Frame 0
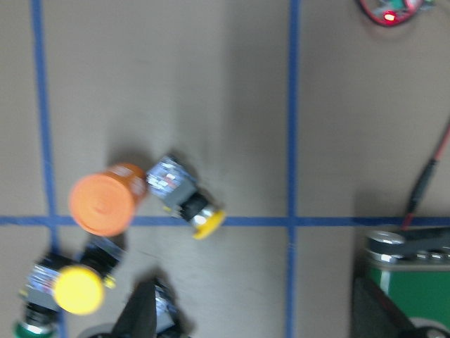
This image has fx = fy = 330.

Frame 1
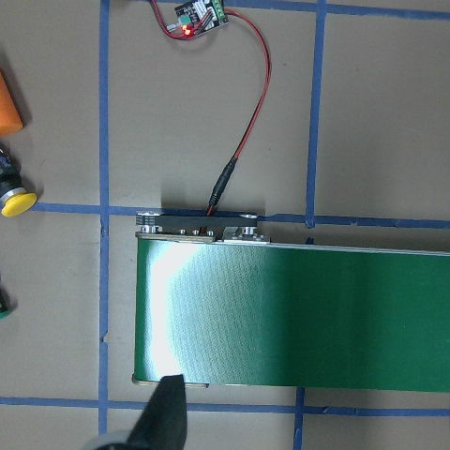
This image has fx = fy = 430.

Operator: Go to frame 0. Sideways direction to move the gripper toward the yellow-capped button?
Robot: Left
